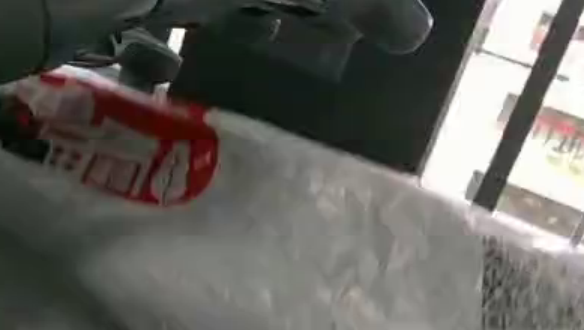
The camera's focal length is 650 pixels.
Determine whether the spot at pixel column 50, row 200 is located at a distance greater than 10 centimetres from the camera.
yes

